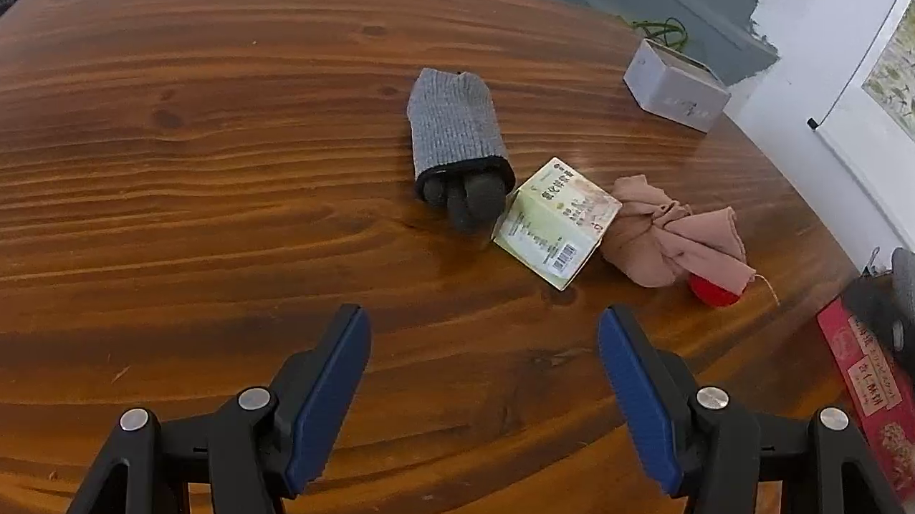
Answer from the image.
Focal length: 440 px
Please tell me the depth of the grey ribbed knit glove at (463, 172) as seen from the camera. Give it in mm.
238 mm
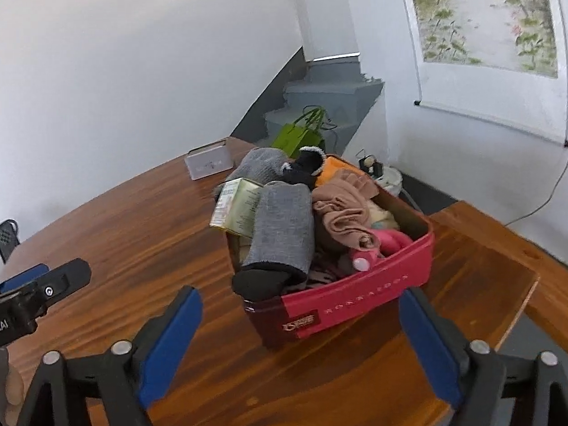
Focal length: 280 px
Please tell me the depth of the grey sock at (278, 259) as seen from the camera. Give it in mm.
201 mm
